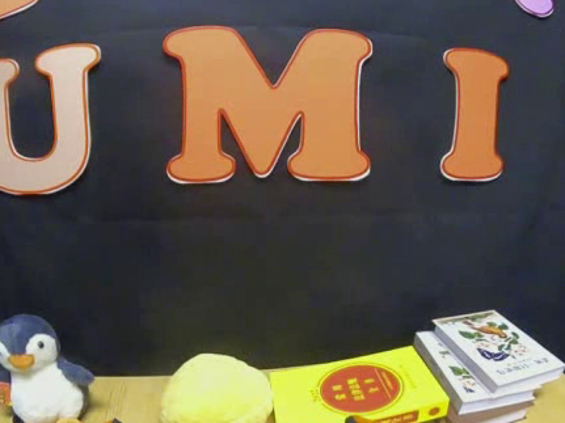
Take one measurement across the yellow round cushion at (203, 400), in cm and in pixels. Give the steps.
Actual size ≈ 15.9 cm
Edge pixels: (161, 400), (272, 400)
Size in the image = 272 - 161 = 111 px
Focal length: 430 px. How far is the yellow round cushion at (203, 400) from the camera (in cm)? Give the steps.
Depth = focal length · actual size / size in the image = 430 · 15.9 / 111 = 61.6 cm
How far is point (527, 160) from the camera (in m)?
0.764
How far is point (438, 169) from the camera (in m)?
0.765
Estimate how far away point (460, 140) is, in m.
0.747
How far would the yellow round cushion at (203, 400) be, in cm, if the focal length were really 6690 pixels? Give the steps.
Depth = focal length · actual size / size in the image = 6690 · 15.9 / 111 = 958.3 cm
